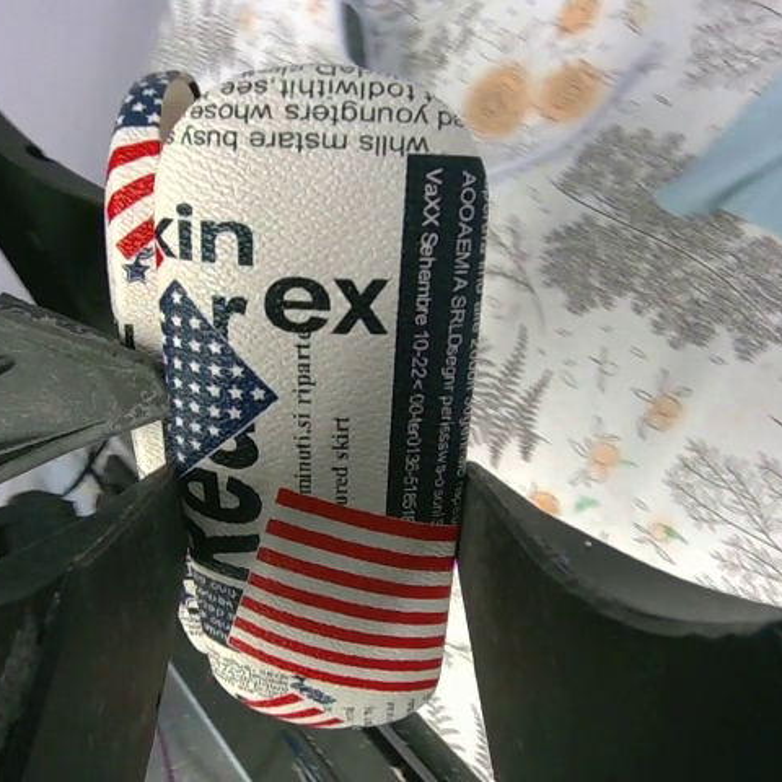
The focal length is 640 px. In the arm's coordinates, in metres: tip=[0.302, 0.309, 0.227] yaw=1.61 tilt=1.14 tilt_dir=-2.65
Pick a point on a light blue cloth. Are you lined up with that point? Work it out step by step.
Light blue cloth: pixel (768, 171)
Going straight down, the gripper lands at: (316, 480)
Gap right in the image: about 0.063 m
Gap up in the image: about 0.122 m
Image right, in the arm's axes = (cos(yaw), sin(yaw)) = (cos(1.61), sin(1.61)) = (-0.039, 0.999)
Image up, in the arm's axes = (-sin(yaw), cos(yaw)) = (-0.999, -0.039)
Move = gap right * image right + gap up * image up = 0.063 * (-0.039, 0.999) + 0.122 * (-0.999, -0.039) = (-0.124, 0.058) m
New position = tip + move = (0.302, 0.309) + (-0.124, 0.058) = (0.178, 0.367) m
Length of the move = sqrt((-0.124)^2 + 0.058^2) = 0.137 m
Lined up (within 0.02 m)? 0.137 >= 0.02, so no
